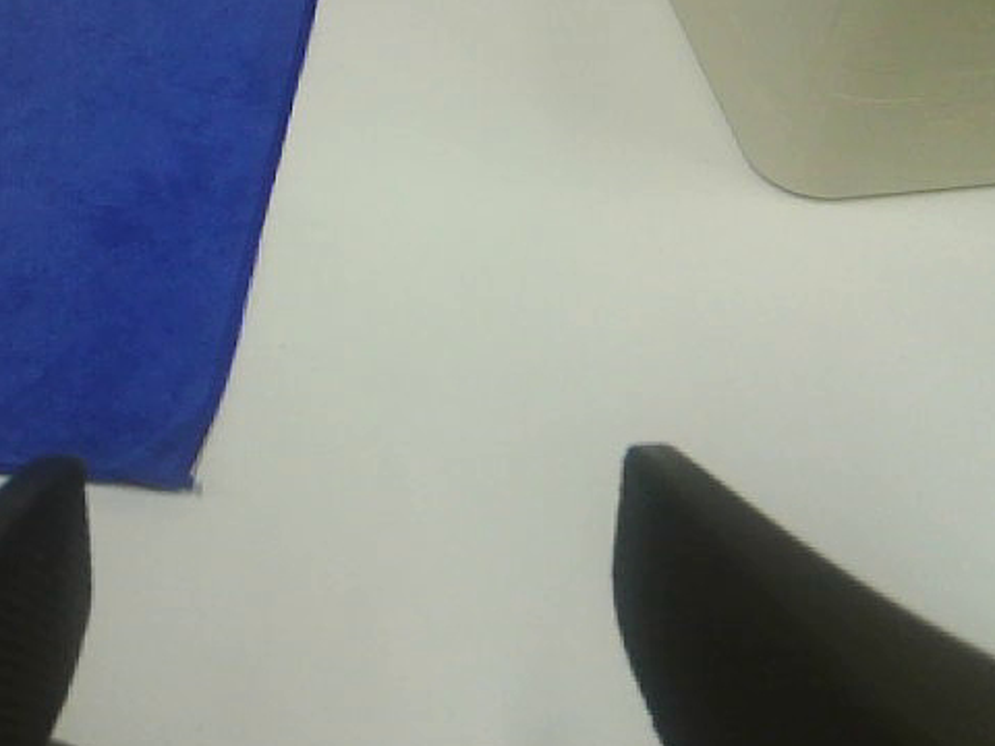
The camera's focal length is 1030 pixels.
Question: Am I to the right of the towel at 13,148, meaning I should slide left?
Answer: yes

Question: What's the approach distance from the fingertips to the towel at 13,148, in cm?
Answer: about 37.3 cm

